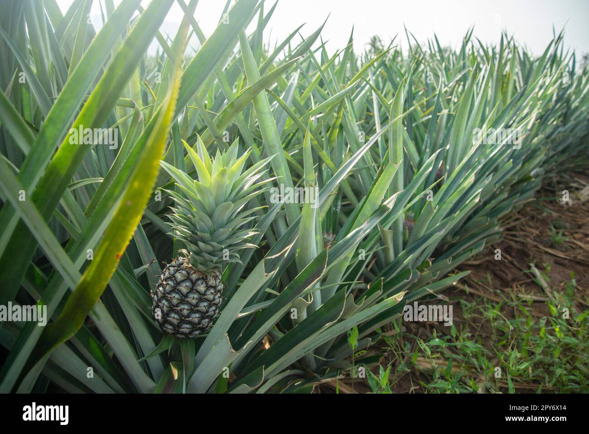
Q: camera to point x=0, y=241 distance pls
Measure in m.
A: 0.641
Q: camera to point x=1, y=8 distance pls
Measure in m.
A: 0.825
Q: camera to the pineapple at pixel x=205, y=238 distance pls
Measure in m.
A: 0.764
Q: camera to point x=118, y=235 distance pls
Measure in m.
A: 0.573
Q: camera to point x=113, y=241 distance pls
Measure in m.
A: 0.576
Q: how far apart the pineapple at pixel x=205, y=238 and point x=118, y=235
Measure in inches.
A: 8.0
